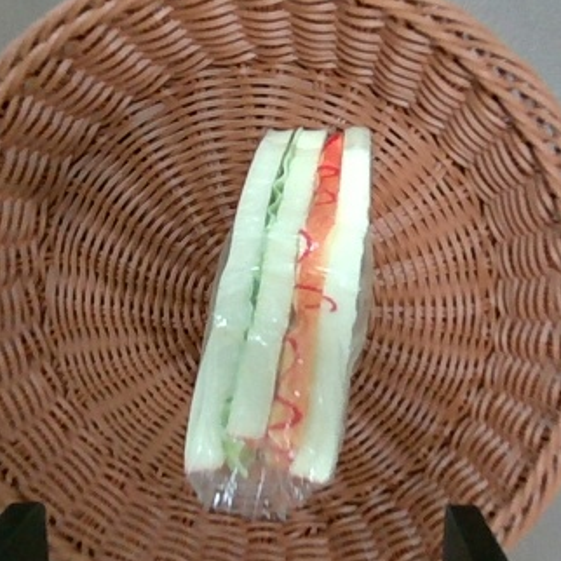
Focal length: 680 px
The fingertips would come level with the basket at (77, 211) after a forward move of 17.0 centimetres.
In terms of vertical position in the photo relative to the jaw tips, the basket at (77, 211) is further up.
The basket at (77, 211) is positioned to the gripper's left.
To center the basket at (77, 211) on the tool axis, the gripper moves 9.3 centimetres to the left and 6.6 centimetres up.
